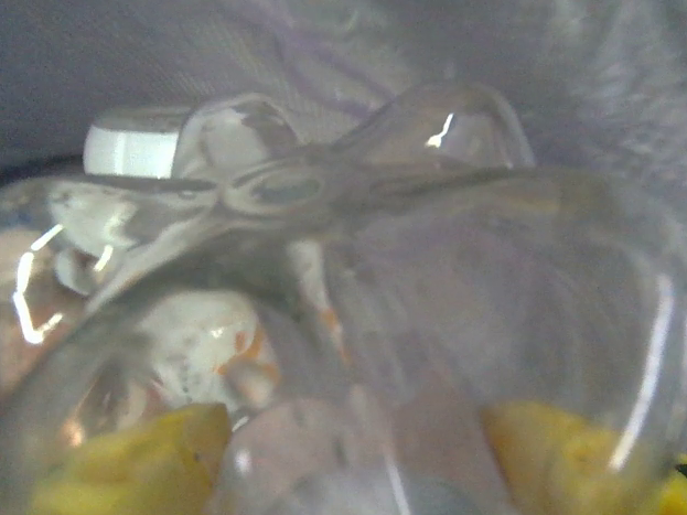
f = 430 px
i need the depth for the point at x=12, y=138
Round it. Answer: 26 centimeters.
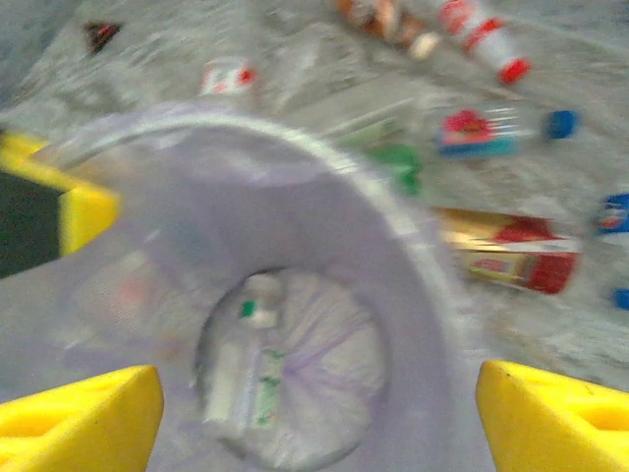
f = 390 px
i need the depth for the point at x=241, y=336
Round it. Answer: 43 centimeters.
